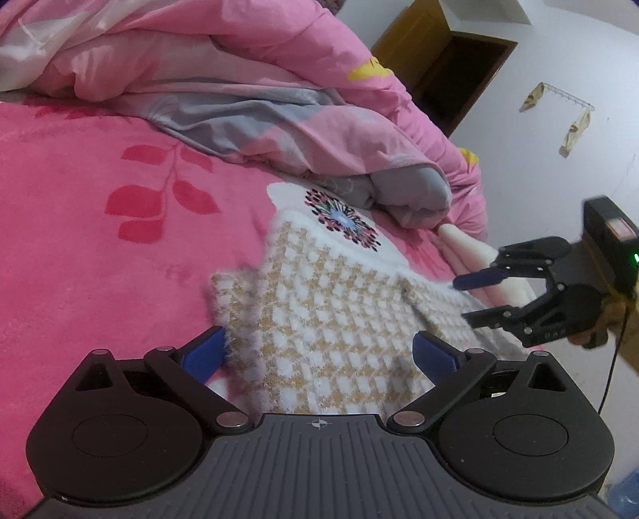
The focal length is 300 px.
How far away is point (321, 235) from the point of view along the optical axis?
0.197 m

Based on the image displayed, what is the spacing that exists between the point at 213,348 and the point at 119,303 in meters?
0.057

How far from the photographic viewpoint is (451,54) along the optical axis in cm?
209.2

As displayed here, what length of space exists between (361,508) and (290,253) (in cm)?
14.3

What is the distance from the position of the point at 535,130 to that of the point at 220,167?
1.925m

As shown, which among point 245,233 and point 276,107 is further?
point 276,107

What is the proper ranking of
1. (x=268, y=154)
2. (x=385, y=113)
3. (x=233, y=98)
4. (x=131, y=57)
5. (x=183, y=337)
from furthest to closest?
(x=385, y=113) > (x=268, y=154) > (x=233, y=98) > (x=131, y=57) > (x=183, y=337)

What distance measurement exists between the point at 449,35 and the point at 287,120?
2.815 metres

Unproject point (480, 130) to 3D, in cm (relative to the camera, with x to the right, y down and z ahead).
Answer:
(111.4, -92.0, 172.8)

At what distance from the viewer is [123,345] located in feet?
0.354

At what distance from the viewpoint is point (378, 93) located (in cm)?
45.8

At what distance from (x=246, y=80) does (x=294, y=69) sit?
7.7cm

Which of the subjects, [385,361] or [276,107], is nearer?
[385,361]

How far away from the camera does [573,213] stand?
3.741 feet

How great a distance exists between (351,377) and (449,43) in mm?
3126

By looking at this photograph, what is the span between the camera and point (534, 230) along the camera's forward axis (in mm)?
1322

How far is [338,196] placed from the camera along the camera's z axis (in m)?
0.506

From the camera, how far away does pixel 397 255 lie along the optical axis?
1.517 ft

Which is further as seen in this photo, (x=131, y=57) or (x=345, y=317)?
(x=131, y=57)

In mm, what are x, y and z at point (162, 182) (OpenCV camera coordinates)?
(-140, -71, 233)

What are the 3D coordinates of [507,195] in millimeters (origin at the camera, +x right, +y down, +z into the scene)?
(1105, -396, 1496)

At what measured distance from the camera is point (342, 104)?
435 mm

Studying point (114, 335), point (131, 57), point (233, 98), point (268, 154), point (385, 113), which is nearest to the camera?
point (114, 335)
